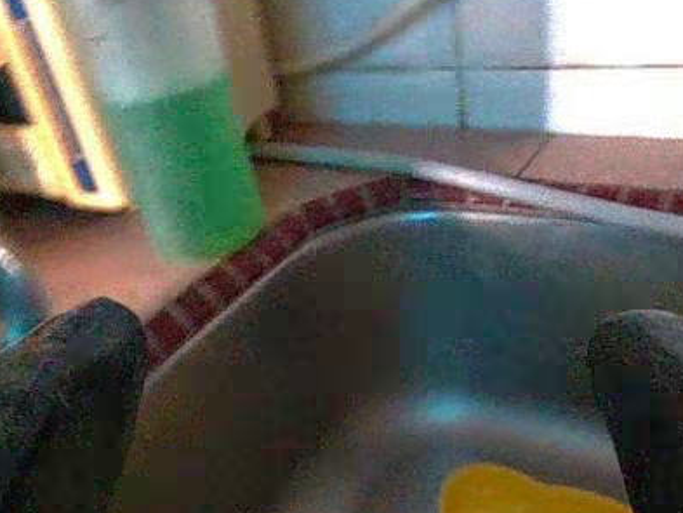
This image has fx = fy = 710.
depth at the spot at (181, 98): 30.9 cm
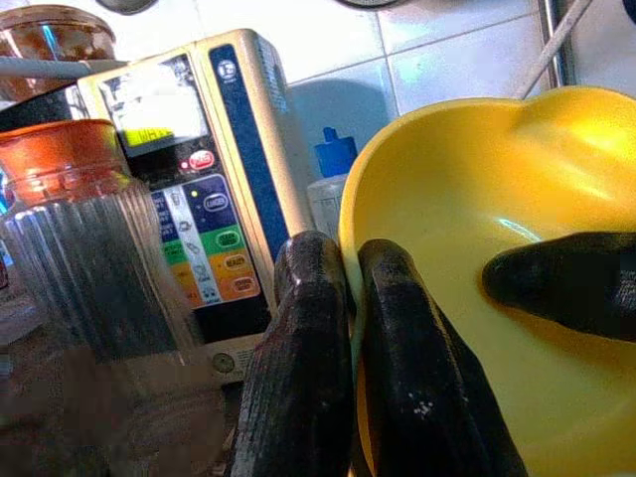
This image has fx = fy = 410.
depth at the yellow wall near (476, 228): 15.9 cm
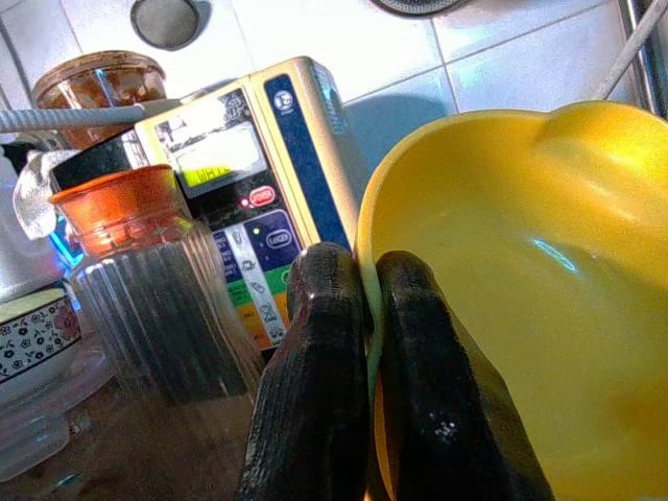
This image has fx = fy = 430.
depth at the control box near (262, 177): 29.5 cm
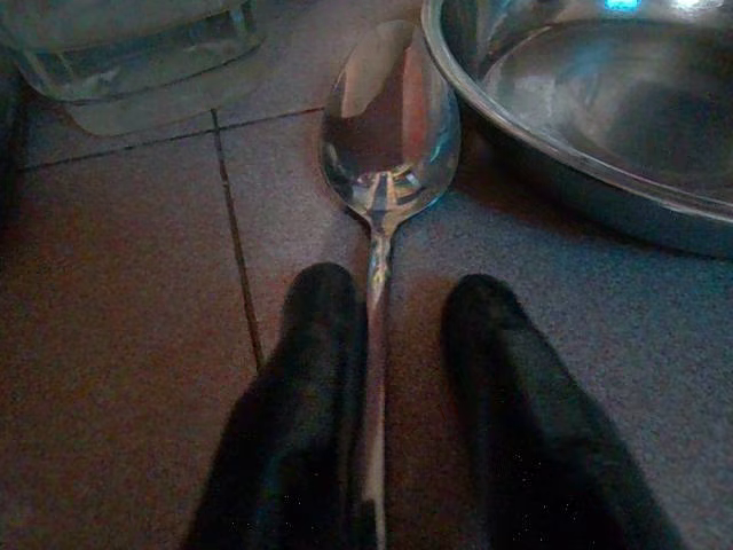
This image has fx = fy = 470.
depth at the spoon near (387, 136): 12.7 cm
